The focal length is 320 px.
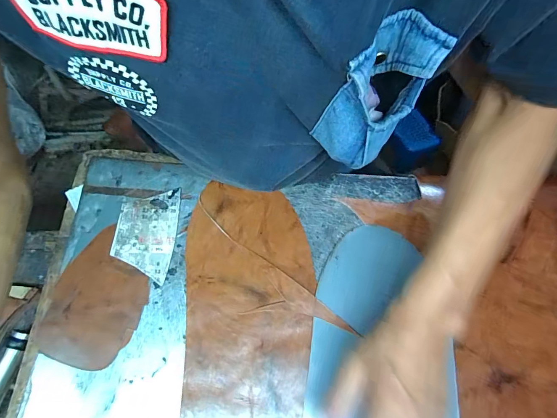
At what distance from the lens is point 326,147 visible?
0.909ft

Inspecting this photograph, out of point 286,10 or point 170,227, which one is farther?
point 170,227

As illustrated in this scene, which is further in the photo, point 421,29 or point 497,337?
point 497,337

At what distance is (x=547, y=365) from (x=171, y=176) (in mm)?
487

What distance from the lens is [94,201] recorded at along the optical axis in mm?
404

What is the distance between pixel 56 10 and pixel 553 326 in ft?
1.739

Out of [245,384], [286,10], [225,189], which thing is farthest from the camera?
[225,189]

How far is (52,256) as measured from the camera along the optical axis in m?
0.391

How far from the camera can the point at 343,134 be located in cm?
24.8

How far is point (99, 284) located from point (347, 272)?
29.5 cm

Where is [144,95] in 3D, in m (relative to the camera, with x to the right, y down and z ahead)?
(-0.090, -0.076, 0.213)

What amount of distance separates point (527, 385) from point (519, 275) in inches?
4.69

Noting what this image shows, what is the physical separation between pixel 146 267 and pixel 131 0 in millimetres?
296

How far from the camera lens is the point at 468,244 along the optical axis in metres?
0.280

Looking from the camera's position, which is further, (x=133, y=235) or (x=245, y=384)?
(x=133, y=235)

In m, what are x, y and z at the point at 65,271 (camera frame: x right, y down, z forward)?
(-0.253, 0.074, 0.371)

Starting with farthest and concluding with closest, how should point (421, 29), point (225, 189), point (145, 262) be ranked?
point (225, 189) > point (145, 262) > point (421, 29)

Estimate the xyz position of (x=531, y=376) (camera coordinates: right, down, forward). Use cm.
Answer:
(26.6, 17.7, 35.3)

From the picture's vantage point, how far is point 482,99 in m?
0.306

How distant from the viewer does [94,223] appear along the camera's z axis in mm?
397

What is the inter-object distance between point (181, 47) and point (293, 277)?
27.6cm

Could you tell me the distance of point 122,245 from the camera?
0.385 meters

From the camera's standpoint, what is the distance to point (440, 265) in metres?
0.287
